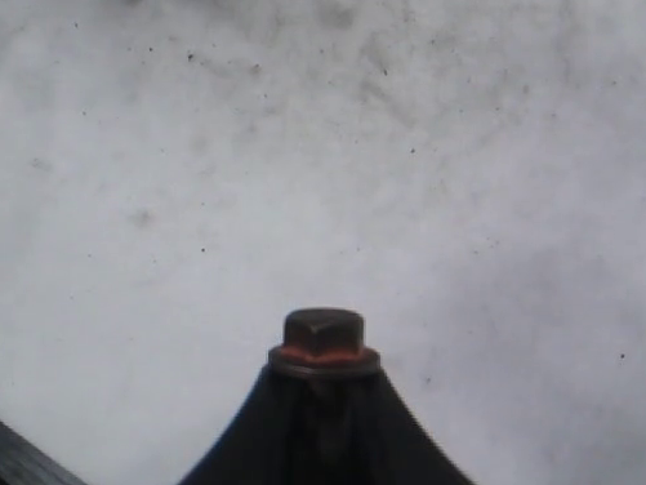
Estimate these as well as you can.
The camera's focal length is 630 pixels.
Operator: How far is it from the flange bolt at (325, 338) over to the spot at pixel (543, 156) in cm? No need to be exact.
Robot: 21 centimeters
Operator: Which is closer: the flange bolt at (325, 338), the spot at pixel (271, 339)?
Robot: the flange bolt at (325, 338)
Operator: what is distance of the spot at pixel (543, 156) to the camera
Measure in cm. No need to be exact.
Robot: 28 centimeters
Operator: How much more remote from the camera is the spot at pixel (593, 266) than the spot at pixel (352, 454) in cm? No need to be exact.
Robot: 17 centimeters
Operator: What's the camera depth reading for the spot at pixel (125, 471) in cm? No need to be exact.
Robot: 30 centimeters
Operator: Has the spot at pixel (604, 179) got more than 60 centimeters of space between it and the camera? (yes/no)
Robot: no
